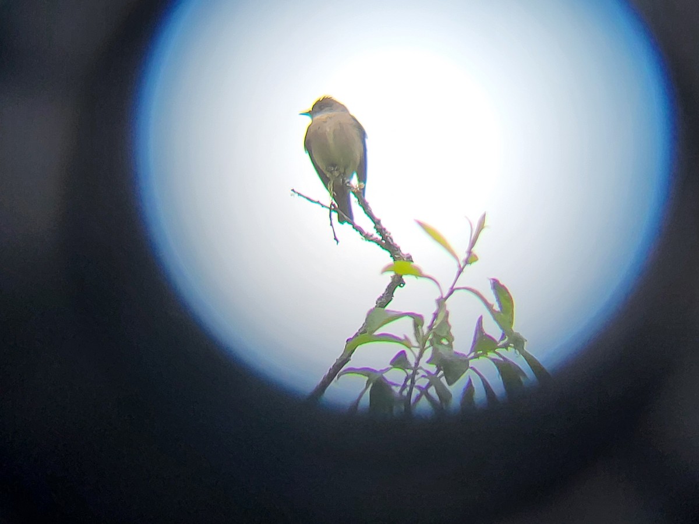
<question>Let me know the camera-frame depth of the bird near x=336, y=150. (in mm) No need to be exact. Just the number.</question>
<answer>573</answer>
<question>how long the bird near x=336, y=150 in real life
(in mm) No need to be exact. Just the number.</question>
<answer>140</answer>
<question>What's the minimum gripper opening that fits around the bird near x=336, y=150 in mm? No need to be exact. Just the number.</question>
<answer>63</answer>
